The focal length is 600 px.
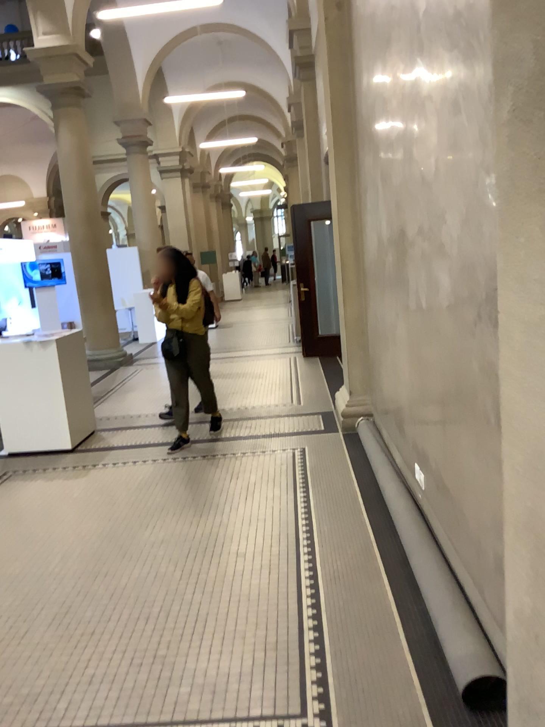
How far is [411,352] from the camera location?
10.4 ft

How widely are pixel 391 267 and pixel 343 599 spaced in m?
1.91

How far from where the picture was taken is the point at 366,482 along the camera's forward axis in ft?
13.0

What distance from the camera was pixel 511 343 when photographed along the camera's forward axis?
1.17 metres

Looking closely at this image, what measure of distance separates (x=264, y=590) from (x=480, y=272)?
177cm

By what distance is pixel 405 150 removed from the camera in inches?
111

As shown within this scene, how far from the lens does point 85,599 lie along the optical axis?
2861 millimetres

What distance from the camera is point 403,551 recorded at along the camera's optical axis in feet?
9.64

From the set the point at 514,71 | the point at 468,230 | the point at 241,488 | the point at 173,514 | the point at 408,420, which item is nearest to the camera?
the point at 514,71

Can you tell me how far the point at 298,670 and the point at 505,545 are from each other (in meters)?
1.27

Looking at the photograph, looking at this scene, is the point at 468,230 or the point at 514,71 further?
the point at 468,230

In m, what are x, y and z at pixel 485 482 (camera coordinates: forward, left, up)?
(1.98, -0.70, -0.40)

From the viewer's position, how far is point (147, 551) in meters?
3.28

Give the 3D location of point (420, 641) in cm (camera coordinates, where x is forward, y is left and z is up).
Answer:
(232, -57, -108)

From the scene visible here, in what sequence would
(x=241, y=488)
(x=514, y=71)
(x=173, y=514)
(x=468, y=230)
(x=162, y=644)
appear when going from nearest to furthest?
(x=514, y=71) < (x=468, y=230) < (x=162, y=644) < (x=173, y=514) < (x=241, y=488)

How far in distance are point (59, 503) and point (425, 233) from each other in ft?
9.91

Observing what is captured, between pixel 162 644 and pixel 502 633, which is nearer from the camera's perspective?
pixel 502 633

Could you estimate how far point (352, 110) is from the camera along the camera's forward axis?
13.7 feet

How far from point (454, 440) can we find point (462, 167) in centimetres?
105

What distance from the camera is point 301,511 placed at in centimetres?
361

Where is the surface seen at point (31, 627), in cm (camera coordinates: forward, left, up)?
(267, 108, -118)

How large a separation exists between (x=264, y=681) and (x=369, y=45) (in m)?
3.35

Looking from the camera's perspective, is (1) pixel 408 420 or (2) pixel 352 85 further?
(2) pixel 352 85
